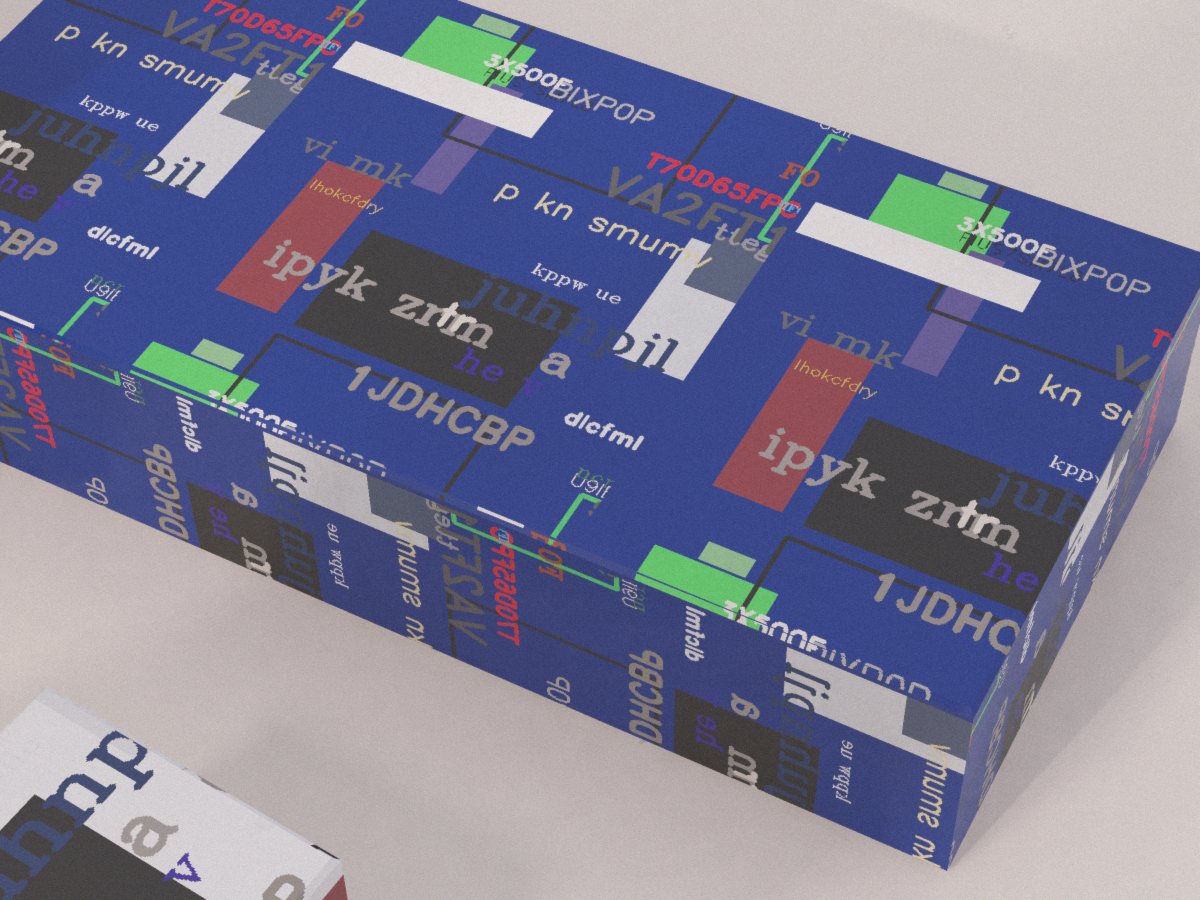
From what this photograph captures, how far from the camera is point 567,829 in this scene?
353mm

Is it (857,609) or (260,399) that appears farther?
(260,399)

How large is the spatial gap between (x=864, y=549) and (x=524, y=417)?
51mm

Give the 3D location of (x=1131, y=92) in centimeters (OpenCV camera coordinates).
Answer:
(9.3, -6.3, 45.0)

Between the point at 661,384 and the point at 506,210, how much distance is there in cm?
4.1

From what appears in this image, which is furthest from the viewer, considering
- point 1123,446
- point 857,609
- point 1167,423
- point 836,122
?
point 836,122

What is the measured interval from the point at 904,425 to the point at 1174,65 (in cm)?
13.7

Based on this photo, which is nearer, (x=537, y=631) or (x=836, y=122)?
(x=537, y=631)

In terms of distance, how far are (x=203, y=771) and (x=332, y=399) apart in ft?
0.183

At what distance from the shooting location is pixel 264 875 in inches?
11.91

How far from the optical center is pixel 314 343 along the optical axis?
36.1cm

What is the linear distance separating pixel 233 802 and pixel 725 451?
0.084m

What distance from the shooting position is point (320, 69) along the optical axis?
1.310 feet

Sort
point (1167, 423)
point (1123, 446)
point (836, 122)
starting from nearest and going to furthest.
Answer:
point (1123, 446)
point (1167, 423)
point (836, 122)

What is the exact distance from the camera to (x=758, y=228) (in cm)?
37.5

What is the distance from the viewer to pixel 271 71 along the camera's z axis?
15.72 inches

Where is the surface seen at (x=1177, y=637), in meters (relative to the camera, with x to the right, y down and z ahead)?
(0.084, 0.027, 0.373)

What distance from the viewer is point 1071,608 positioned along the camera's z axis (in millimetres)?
366

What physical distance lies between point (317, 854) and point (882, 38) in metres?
0.215

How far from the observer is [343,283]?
36.9cm

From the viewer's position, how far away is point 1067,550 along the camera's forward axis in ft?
1.119

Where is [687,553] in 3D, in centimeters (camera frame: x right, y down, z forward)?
(1.1, 1.4, 33.6)

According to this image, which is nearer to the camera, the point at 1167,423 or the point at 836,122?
the point at 1167,423
